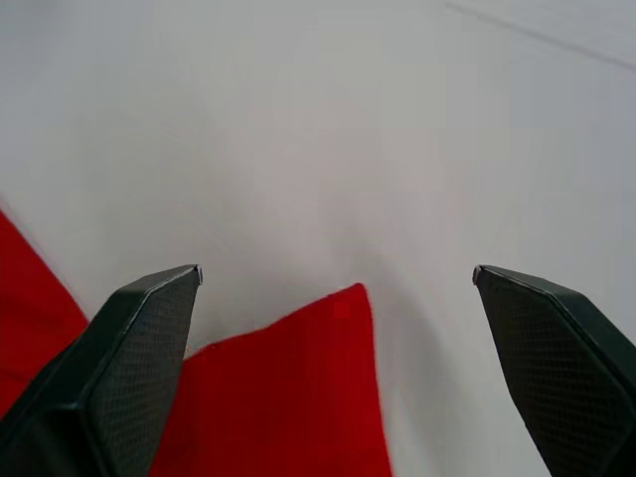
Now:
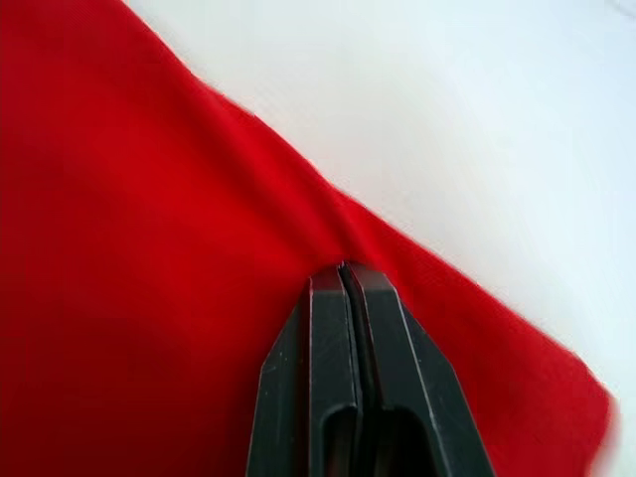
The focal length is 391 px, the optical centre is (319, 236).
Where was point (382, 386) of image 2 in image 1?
on the gripper
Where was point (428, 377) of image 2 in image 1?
on the gripper
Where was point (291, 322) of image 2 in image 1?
on the gripper
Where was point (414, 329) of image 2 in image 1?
on the gripper
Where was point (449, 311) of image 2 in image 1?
out of view
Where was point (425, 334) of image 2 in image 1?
on the gripper
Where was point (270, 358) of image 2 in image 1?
on the gripper
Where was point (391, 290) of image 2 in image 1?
on the gripper
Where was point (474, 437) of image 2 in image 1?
on the gripper
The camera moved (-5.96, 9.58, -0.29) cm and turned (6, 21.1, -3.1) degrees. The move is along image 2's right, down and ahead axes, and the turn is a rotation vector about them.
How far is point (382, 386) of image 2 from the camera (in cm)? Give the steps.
Same point in image 1: it moves with the camera, so can't triangulate
Estimated depth ≈ 5.6 cm
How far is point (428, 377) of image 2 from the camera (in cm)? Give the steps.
Same point in image 1: it moves with the camera, so can't triangulate
Estimated depth ≈ 5.8 cm
